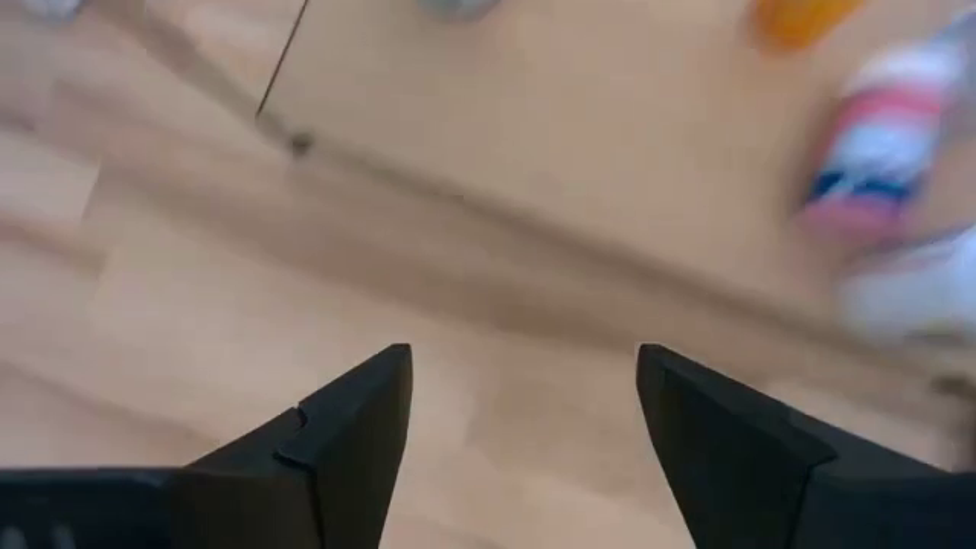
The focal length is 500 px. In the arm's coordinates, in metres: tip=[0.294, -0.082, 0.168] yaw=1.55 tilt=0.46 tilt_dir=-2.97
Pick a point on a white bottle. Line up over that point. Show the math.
White bottle: at (909, 287)
Going straight down, the gripper lands at: (531, 338)
Error right in the image ~ 0.155 m
Error up in the image ~ 0.024 m
Image right, in the arm's axes = (cos(yaw), sin(yaw)) = (cos(1.55), sin(1.55)) = (0.021, 1.000)
Image up, in the arm's axes = (-sin(yaw), cos(yaw)) = (-1.000, 0.021)
Move = error right * image right + error up * image up = 0.155 * (0.021, 1.000) + 0.024 * (-1.000, 0.021) = (-0.021, 0.156) m
New position = tip + move = (0.294, -0.082) + (-0.021, 0.156) = (0.273, 0.074) m
Distance to move = sqrt((-0.021)**2 + 0.156**2) = 0.157 m
Lined up to begin with (within 0.02 m)? 0.157 >= 0.02, so no
